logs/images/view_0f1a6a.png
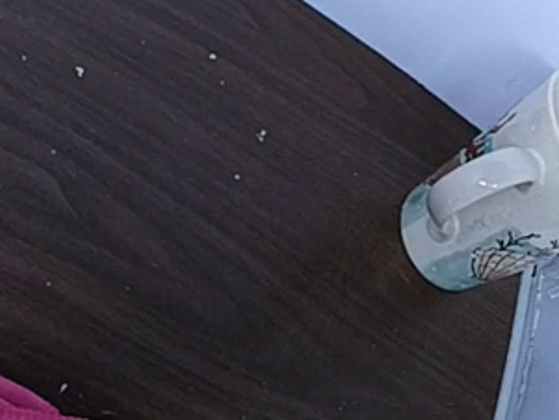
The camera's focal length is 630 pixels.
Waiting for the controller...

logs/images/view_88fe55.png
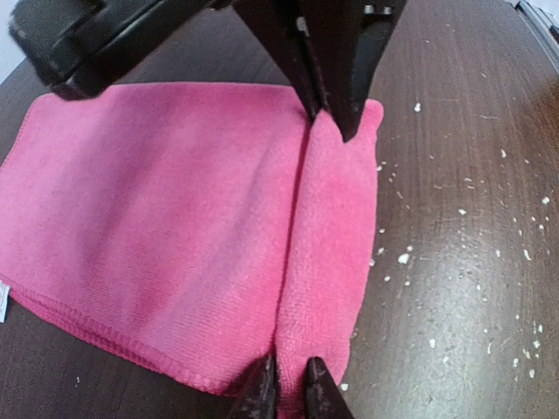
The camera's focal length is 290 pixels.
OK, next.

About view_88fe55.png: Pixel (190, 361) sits 88 mm from the camera.
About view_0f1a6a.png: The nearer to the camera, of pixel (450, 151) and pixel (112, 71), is pixel (112, 71).
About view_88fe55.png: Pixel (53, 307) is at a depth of 112 mm.
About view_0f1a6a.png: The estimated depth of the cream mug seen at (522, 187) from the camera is 301 mm.
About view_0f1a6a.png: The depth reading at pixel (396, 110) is 441 mm.
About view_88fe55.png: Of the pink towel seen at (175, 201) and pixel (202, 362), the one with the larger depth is the pink towel seen at (175, 201).
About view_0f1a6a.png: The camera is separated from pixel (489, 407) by 380 mm.
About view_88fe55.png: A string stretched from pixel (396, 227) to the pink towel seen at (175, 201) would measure 106 mm.
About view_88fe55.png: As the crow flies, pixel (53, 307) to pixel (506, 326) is 222 mm.
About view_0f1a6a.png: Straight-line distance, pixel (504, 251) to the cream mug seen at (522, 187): 50 mm.
